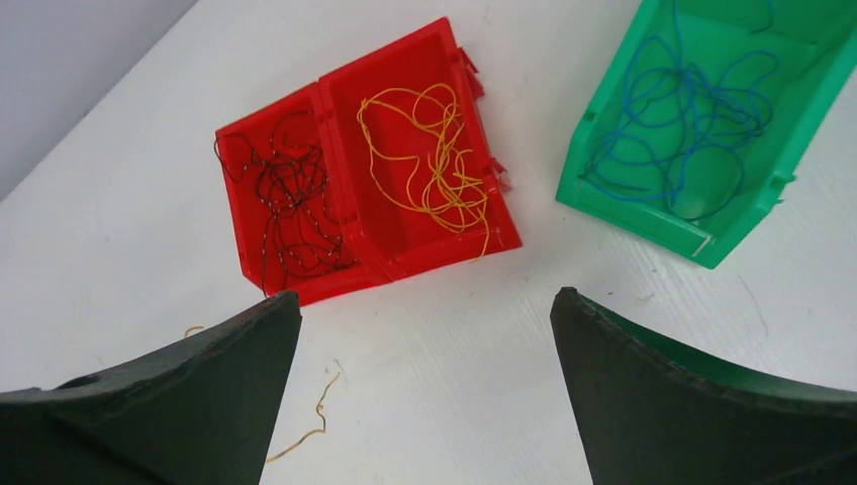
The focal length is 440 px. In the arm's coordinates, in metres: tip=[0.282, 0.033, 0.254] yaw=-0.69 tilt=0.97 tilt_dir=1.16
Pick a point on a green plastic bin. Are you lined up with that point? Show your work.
Green plastic bin: at (801, 29)
Spot straight below the gripper: (536, 275)
Gap right in the picture ≈ 0.180 m
Gap up in the picture ≈ 0.165 m
Picture right, in the arm's axes = (cos(yaw), sin(yaw)) = (cos(-0.69), sin(-0.69)) = (0.771, -0.637)
Picture up, in the arm's axes = (-sin(yaw), cos(yaw)) = (0.637, 0.771)
Move = gap right × picture right + gap up × picture up = 0.180 × (0.771, -0.637) + 0.165 × (0.637, 0.771) = (0.244, 0.013) m
New position = tip + move = (0.282, 0.033) + (0.244, 0.013) = (0.526, 0.046) m
Distance to move = √(0.244² + 0.013²) = 0.244 m
Lined up (within 0.02 m)? 0.244 ≥ 0.02, so no
